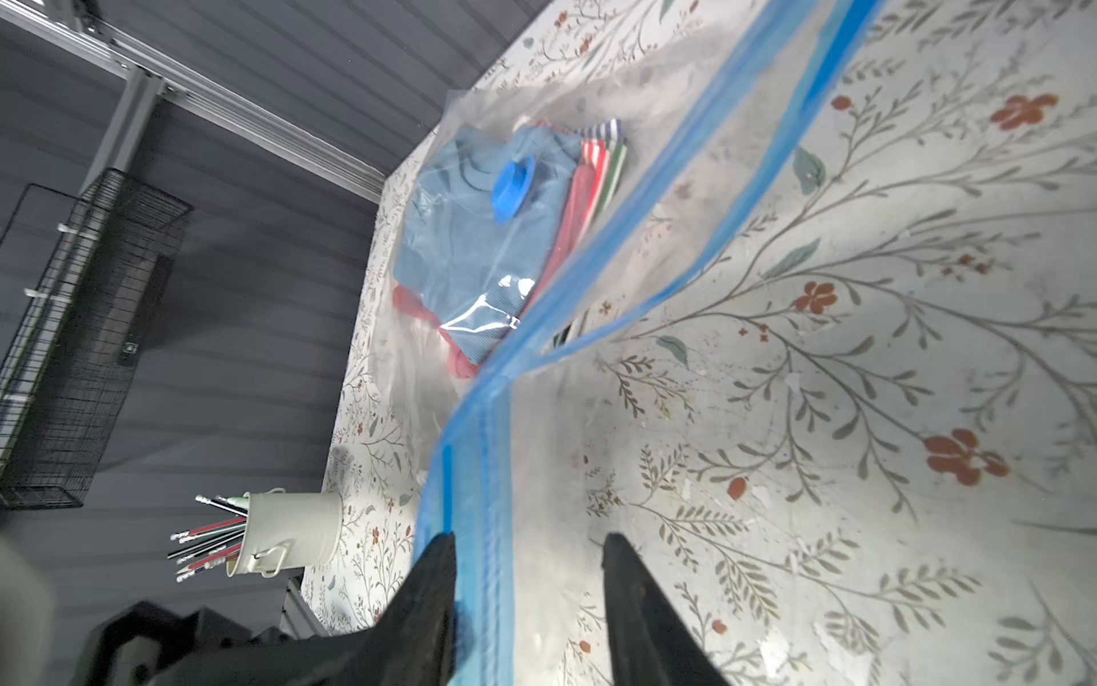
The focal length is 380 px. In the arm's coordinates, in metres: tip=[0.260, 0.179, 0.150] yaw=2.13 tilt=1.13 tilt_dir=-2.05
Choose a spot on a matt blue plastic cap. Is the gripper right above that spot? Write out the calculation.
Matt blue plastic cap: pixel (516, 177)
Where the gripper would land: (750, 542)
Error right in the picture ~ -0.088 m
Error up in the picture ~ 0.226 m
Picture right, in the arm's axes = (cos(yaw), sin(yaw)) = (cos(2.13), sin(2.13)) = (-0.531, 0.848)
Picture up, in the arm's axes = (-sin(yaw), cos(yaw)) = (-0.848, -0.531)
Move = error right * picture right + error up * picture up = -0.088 * (-0.531, 0.848) + 0.226 * (-0.848, -0.531) = (-0.145, -0.195) m
Target = tip + move = (0.260, 0.179) + (-0.145, -0.195) = (0.115, -0.016) m
Length of the move = sqrt((-0.145)**2 + (-0.195)**2) = 0.243 m
Lined up (within 0.02 m)? 0.243 >= 0.02, so no
